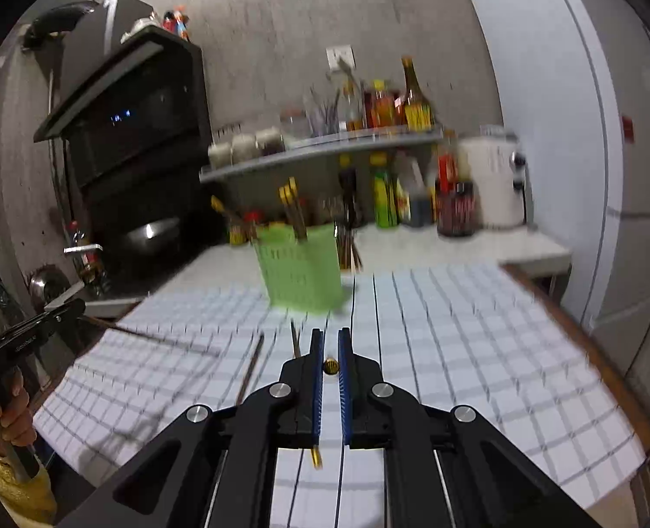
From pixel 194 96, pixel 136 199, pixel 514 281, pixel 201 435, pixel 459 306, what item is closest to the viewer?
pixel 201 435

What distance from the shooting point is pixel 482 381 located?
0.246 metres

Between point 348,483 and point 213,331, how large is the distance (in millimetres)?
359

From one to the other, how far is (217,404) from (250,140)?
77.7 centimetres

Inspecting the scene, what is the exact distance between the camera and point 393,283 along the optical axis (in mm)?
512

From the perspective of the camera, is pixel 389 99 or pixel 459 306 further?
pixel 389 99

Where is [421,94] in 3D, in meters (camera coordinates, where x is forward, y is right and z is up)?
(0.658, 0.292, 0.519)

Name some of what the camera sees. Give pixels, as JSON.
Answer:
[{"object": "gold-tipped chopstick", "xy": [330, 366]}]

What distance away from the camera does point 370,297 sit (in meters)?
0.475

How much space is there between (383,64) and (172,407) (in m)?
1.061

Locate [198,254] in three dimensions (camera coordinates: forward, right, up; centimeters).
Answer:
(100.0, -51.1, 4.3)

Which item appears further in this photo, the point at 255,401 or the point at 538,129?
the point at 538,129

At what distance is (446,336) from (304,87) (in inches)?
34.42

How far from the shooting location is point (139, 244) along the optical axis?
0.755 meters

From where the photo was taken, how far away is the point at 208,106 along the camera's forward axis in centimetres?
82.7

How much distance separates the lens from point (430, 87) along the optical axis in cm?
72.8

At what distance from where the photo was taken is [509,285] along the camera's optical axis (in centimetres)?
41.4

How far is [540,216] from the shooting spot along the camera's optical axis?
0.624m
